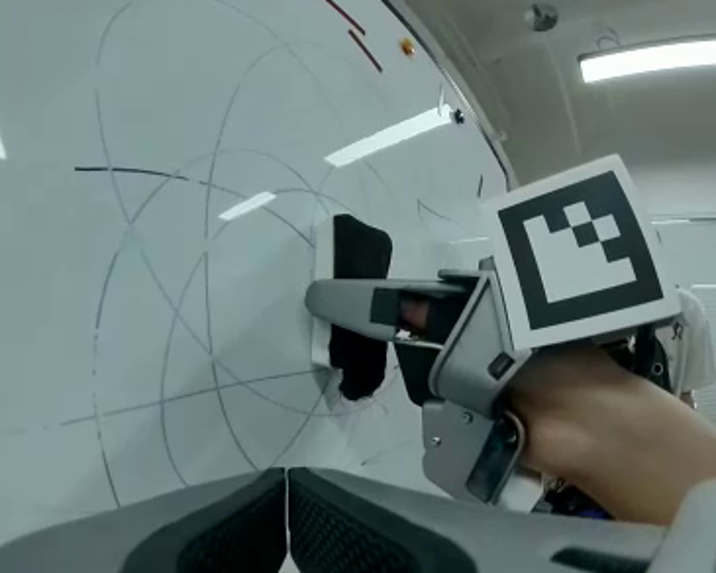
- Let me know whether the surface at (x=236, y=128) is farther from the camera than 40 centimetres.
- No.
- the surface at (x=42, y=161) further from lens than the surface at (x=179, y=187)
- No.
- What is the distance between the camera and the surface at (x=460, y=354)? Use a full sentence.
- Seen from the camera, the surface at (x=460, y=354) lies at a depth of 12.5 centimetres.
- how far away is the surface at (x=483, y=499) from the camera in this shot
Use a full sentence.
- The photo places the surface at (x=483, y=499) at a depth of 13.0 centimetres.
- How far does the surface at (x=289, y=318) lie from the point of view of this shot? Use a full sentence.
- Relative to the camera, the surface at (x=289, y=318) sits at a depth of 20.5 centimetres.
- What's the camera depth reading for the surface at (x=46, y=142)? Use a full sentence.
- From where the picture was taken, the surface at (x=46, y=142) is about 9.0 centimetres away.
